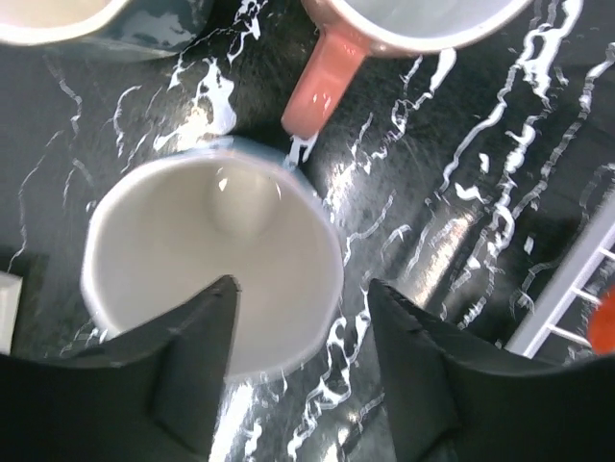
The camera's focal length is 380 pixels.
**To push the salmon-orange mug at column 359, row 29 toward the dark grey mug at column 108, row 29, which side of the salmon-orange mug at column 359, row 29 does my hand go on, left or right, from the camera's view?**
right

**To drag a cursor across this photo from the dark grey mug at column 108, row 29 to the salmon-orange mug at column 359, row 29, which way would you move the mouse, right or left?**
right

